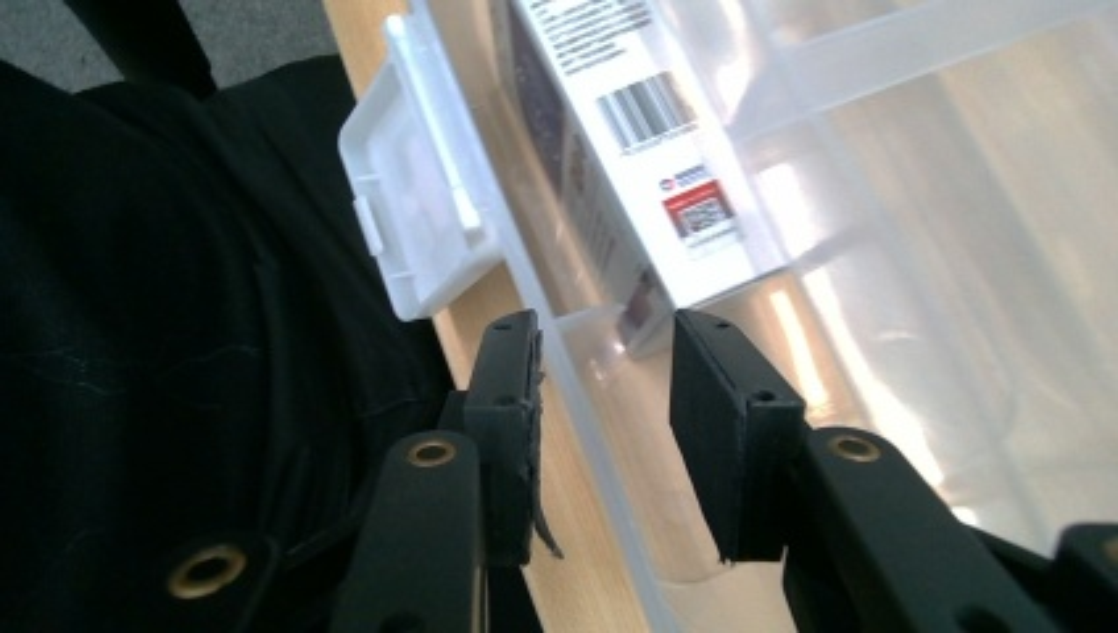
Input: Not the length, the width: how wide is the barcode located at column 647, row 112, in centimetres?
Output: That'd be about 2.1 centimetres.
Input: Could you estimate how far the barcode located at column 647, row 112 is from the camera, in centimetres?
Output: About 15.1 centimetres from the camera.
